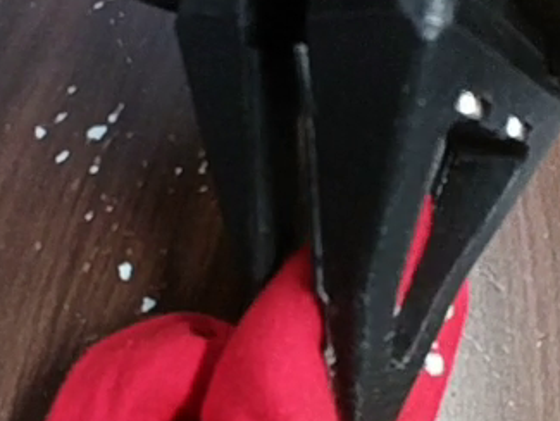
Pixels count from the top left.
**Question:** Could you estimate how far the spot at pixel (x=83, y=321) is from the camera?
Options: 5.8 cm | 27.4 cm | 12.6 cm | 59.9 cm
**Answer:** 12.6 cm

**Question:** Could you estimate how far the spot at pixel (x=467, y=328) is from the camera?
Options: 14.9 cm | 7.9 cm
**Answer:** 14.9 cm

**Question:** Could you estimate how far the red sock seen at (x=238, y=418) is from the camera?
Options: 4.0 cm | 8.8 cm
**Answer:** 8.8 cm

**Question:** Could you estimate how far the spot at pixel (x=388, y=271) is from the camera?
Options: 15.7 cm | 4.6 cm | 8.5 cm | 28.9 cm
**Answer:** 8.5 cm

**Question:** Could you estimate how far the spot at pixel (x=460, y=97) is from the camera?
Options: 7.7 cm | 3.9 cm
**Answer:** 7.7 cm

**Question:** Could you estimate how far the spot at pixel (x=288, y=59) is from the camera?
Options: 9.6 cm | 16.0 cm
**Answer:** 9.6 cm

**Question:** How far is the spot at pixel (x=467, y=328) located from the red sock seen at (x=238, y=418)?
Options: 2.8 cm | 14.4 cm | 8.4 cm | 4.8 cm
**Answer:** 8.4 cm

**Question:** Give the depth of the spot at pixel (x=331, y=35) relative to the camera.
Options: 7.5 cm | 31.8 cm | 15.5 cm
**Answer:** 7.5 cm

